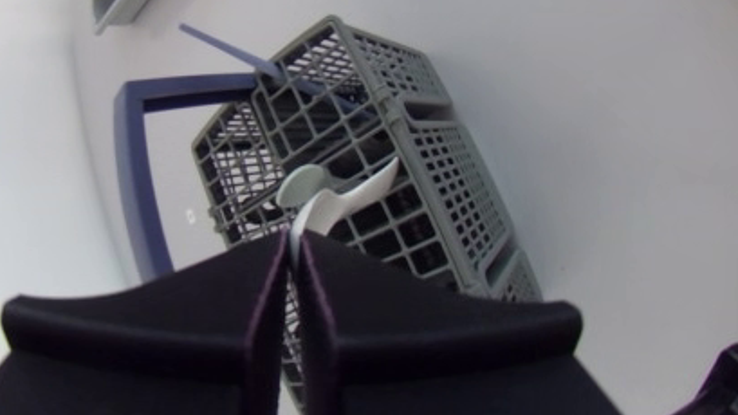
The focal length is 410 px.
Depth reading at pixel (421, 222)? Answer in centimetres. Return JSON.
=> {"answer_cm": 19.4}
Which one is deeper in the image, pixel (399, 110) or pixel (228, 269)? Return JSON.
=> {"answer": "pixel (399, 110)"}
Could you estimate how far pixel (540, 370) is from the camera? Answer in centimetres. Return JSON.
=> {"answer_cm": 4.6}
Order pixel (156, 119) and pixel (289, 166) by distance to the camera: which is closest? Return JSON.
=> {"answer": "pixel (289, 166)"}
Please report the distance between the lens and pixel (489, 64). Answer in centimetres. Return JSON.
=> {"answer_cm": 27.0}
